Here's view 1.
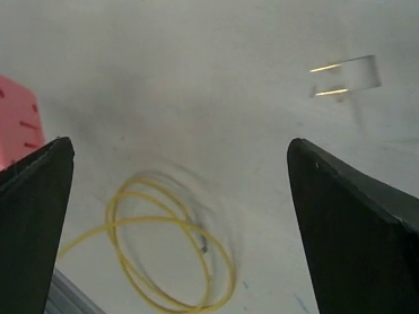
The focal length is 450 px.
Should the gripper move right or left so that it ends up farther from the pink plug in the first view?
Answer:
Right.
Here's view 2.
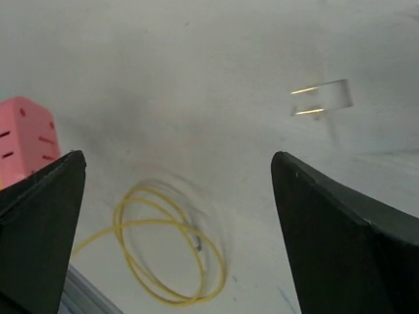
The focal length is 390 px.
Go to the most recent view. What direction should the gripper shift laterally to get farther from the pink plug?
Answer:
Right.
